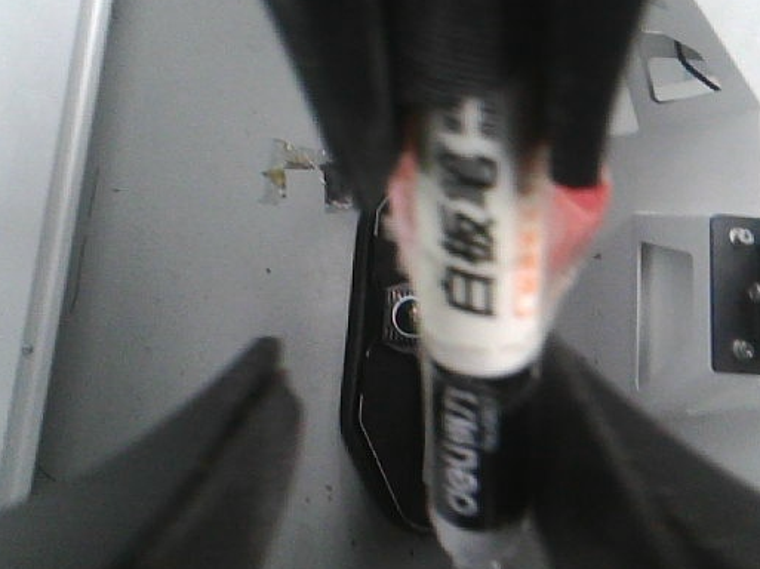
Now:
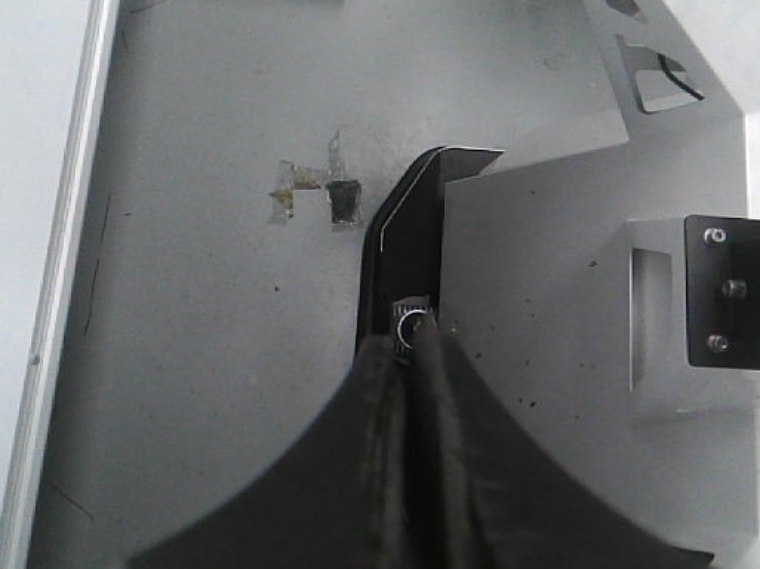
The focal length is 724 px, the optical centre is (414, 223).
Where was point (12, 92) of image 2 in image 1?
[2, 69]
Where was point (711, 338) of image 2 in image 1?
[736, 344]
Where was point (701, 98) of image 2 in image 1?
[717, 89]
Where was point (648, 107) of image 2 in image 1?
[659, 96]
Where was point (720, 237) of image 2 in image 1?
[748, 239]
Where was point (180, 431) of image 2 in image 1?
[168, 413]
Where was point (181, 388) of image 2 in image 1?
[170, 369]
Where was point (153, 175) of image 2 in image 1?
[142, 151]
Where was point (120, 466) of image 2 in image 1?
[107, 446]
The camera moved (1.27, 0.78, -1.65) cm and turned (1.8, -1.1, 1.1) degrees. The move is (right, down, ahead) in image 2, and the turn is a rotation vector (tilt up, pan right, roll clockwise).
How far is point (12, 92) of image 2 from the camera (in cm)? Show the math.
Match in image 1: (2, 69)
Lens distortion: small
Corrected for the turn = (2, 69) rotated by (-1.8, 1.1, -1.1) degrees = (20, 102)
Parallax in y = 102 - 92 = 10 px
Pixels from centre = 102 - 223 = -121 px
Depth = (focal length * move down - pixels from centre * move ahead) / parallax = (724 * 0.78 - (-121) * (-1.65)) / 10 = (564.72 - 199.65) / 10 = 365.07 / 10 = 36.5 cm
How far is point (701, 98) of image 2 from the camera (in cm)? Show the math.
Match in image 1: (717, 89)
Lens distortion: small
Corrected for the turn = (717, 89) rotated by (-1.8, 1.1, -1.1) degrees = (729, 105)
Parallax in x = 729 - 701 = 28 px
Pixels from centre = 729 - 414 = 315 px
Depth = (focal length * move right - pixels from centre * move ahead) / parallax = (724 * 1.27 - 315 * (-1.65)) / 28 = (919.48 - (-519.75)) / 28 = 1439.23 / 28 = 51.4 cm
